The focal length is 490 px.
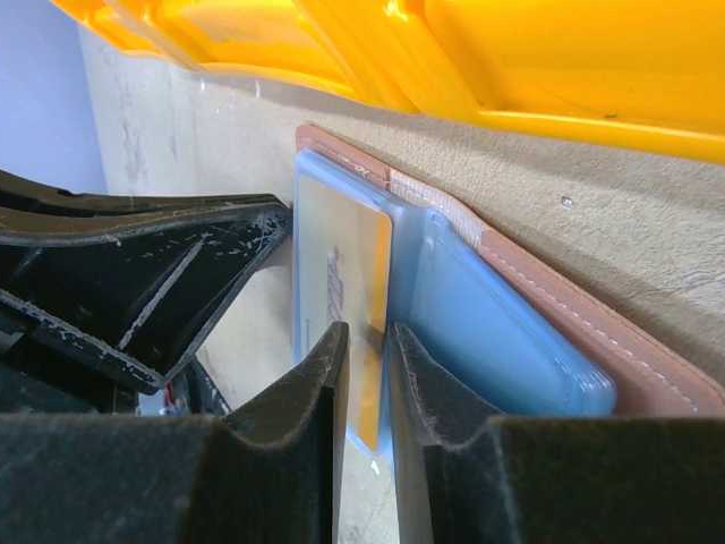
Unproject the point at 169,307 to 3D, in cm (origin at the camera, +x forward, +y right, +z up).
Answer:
(18.5, -7.2, -1.3)

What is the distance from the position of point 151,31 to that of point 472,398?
0.486 ft

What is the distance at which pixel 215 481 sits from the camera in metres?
0.035

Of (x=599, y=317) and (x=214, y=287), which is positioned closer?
(x=599, y=317)

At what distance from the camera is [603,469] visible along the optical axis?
3.1 cm

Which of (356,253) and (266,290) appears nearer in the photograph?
(356,253)

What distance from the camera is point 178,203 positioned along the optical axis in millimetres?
186

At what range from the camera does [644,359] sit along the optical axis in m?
0.092

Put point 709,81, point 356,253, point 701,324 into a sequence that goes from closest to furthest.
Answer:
1. point 709,81
2. point 701,324
3. point 356,253

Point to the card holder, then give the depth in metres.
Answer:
[518,329], 0.111 metres

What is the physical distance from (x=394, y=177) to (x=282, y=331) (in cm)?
12.9

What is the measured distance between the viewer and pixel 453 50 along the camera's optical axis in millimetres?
63

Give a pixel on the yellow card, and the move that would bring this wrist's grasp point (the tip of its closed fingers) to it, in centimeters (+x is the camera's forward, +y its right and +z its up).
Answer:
[346,240], offset (0.5, -0.7, 2.7)

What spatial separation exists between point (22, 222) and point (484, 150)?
0.141 metres

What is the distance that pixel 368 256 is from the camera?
5.70 inches

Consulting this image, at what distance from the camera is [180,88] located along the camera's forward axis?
0.969 feet

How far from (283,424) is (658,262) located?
0.072m

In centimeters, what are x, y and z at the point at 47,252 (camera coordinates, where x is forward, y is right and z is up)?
(15.8, -10.1, 0.6)

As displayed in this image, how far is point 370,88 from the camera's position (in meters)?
0.089
